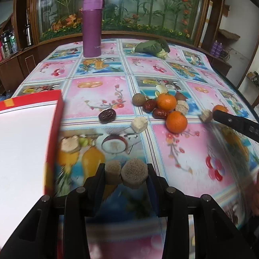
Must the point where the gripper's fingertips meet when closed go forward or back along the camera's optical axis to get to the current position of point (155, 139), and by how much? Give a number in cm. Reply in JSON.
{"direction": "forward", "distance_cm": 4.2}

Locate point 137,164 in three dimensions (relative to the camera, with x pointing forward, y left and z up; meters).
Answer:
(0.108, -0.007, -0.031)

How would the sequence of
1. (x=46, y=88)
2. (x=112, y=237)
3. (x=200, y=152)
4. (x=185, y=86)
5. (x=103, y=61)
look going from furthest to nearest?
(x=103, y=61) > (x=185, y=86) > (x=46, y=88) > (x=200, y=152) > (x=112, y=237)

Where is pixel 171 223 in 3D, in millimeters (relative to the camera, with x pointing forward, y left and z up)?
(47, -22, -48)

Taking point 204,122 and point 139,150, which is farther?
point 204,122

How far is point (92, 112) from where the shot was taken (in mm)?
190

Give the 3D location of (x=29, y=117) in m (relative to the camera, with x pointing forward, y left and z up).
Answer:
(0.159, 0.170, 0.023)

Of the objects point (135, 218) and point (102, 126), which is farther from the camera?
point (102, 126)

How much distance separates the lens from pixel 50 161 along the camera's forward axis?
0.115 metres

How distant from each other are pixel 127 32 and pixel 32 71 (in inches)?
41.82

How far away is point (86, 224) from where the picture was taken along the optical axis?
94mm

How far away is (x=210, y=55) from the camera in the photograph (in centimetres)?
102.5

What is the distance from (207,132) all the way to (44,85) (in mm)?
368

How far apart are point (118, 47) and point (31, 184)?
514 mm

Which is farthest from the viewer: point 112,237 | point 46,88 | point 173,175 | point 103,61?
point 103,61

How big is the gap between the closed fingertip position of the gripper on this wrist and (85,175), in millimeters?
49

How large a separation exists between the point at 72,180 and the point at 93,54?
383 mm

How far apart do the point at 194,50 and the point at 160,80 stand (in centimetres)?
46.0

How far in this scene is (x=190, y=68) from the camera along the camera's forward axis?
0.394 metres

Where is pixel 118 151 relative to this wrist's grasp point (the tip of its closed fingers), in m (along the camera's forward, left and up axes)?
(0.024, 0.010, 0.012)

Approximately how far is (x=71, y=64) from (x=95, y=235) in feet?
1.340

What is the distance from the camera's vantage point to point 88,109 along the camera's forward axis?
19.4cm

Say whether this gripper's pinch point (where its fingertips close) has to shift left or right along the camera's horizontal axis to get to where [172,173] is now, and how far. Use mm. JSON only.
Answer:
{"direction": "right", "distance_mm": 58}

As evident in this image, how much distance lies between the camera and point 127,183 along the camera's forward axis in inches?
3.94

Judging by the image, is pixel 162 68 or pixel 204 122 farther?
pixel 162 68

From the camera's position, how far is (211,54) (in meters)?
1.033

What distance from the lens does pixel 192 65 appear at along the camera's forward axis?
43.6 centimetres
